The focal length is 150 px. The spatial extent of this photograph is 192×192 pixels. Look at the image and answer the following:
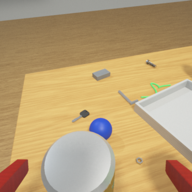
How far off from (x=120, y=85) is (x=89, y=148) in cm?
30.2

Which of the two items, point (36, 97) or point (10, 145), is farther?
point (10, 145)

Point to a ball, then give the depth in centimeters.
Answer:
(101, 127), 26.1 centimeters

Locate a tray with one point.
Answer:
(171,115)

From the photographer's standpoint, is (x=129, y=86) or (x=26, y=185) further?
(x=129, y=86)

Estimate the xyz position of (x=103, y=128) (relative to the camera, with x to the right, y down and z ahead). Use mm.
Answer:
(12, 56, 260)

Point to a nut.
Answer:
(140, 159)

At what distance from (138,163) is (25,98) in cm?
31.0

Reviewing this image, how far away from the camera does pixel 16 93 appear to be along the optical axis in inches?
56.58

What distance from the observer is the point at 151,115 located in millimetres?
297

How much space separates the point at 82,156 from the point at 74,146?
0.042ft

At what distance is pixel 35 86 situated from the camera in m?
0.437

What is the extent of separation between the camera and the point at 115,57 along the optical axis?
1922 mm

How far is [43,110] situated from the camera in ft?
1.174

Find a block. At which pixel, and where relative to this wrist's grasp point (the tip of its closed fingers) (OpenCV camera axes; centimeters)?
[101, 74], offset (1.5, -11.1, 33.3)

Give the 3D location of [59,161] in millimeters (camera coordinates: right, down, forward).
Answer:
(-32, 57, 132)

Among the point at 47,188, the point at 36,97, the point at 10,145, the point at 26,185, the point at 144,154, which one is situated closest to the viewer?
the point at 47,188

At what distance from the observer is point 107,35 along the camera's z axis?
101.59 inches

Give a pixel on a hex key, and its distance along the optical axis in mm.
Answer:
[127,99], 365 mm

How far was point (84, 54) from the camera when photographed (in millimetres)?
2036

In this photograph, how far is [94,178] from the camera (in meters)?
0.120

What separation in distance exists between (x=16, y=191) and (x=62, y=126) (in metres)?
0.130

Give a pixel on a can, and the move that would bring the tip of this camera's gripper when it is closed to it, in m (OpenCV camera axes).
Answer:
[79,164], offset (-0.015, 0.009, 0.022)
